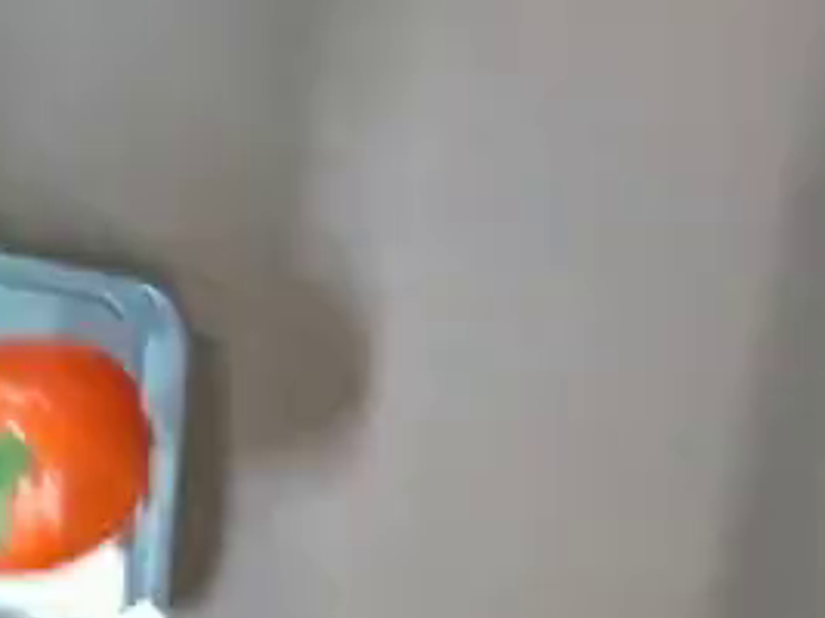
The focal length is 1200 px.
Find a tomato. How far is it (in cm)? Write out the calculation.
Location: (29, 440)
Edge pixels: (24, 338), (24, 570)
Size in pixels = 570 - 338 = 232 px
True size ≈ 7.7 cm
Distance from the camera = focal length * true size / size in pixels = 1200 * 7.7 / 232 = 39.8 cm
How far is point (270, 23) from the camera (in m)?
0.445
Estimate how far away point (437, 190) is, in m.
0.429
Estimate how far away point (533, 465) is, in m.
0.428
